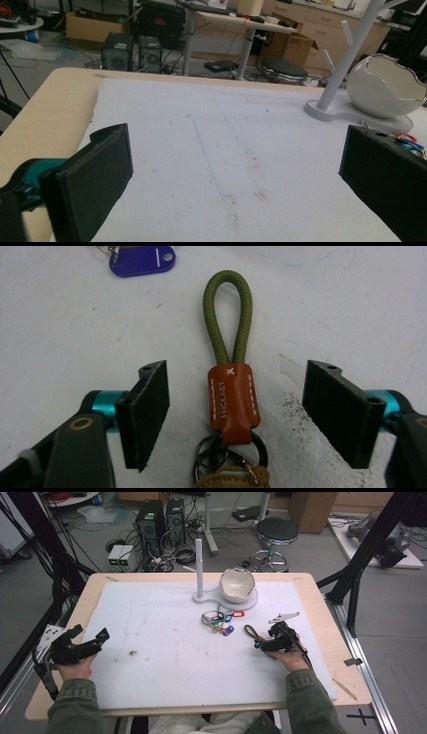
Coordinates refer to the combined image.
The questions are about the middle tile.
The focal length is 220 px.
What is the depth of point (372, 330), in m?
0.13
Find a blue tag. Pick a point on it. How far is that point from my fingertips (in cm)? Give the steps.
Where the fingertips would meet: pixel (230, 379), depth ≈ 11.2 cm
Blue tag: pixel (143, 258), depth ≈ 15.5 cm
Ahead = object depth - fingertip depth = 15.5 - 11.2 = 4.3 cm
Right of the fingertips ≈ -5.8 cm
Down from the fingertips ≈ -8.3 cm
Total distance = √(ahead² + right² + down²) = √(4.3² + (-5.8)² + (-8.3)²) = 11.0 cm
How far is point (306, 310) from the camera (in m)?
0.14
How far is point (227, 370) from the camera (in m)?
0.11
